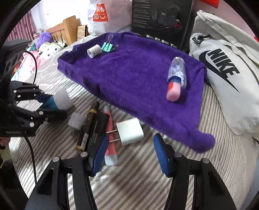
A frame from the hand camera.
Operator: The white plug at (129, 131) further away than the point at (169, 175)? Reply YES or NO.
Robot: YES
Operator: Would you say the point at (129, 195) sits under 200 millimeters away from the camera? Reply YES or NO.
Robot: YES
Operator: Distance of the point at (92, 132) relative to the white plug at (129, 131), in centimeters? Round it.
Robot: The distance is about 5 centimeters.
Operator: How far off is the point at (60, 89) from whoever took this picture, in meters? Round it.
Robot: 0.18 meters, roughly.
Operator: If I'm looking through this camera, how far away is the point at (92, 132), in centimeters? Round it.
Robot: 12 centimeters.
